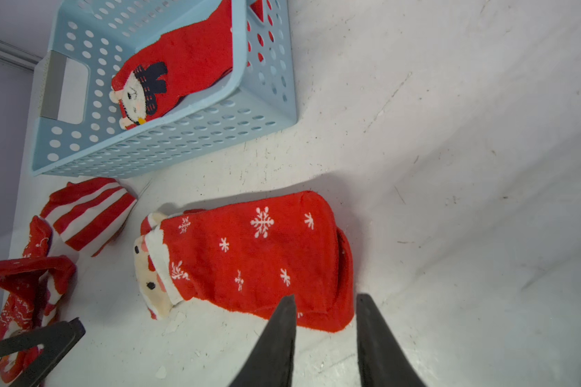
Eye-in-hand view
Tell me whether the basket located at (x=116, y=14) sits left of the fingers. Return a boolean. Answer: true
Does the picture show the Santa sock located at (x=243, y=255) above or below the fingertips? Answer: The Santa sock located at (x=243, y=255) appears above the fingertips in the picture.
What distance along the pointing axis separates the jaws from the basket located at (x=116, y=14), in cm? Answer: The basket located at (x=116, y=14) is 29.4cm ahead.
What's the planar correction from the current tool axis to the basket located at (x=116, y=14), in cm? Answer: To center the basket located at (x=116, y=14) on the tool axis, the gripper moves 27.3cm to the left and 12.7cm up.
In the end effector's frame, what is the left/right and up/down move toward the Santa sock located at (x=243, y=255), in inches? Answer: The in-plane displacement from the gripper axis to the Santa sock located at (x=243, y=255) amounts to 2.7in to the left and 2.2in down.
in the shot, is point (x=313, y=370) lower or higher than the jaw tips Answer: In the shot, point (x=313, y=370) appears lower than the jaw tips.
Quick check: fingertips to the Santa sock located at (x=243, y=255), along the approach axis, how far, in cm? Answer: 8.3cm.
